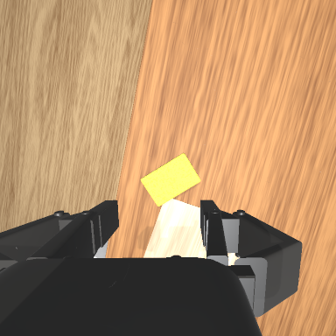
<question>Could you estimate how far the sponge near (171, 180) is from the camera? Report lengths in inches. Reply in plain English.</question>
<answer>In this image, the depth of the sponge near (171, 180) is roughly 15 inches.</answer>
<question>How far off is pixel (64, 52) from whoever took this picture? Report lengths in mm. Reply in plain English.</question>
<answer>Along the camera's viewing axis, pixel (64, 52) is 1022 millimetres out.</answer>
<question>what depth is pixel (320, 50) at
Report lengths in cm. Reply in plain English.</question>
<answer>Along the camera's viewing axis, pixel (320, 50) is 35 centimetres out.</answer>
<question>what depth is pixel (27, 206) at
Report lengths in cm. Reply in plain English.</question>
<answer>The z-distance from the camera to pixel (27, 206) is 115 centimetres.</answer>
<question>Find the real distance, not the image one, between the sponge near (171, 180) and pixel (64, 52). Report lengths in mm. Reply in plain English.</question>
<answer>As the crow flies, the sponge near (171, 180) to pixel (64, 52) is 1060 millimetres.</answer>
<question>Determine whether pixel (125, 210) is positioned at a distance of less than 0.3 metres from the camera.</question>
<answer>No.</answer>
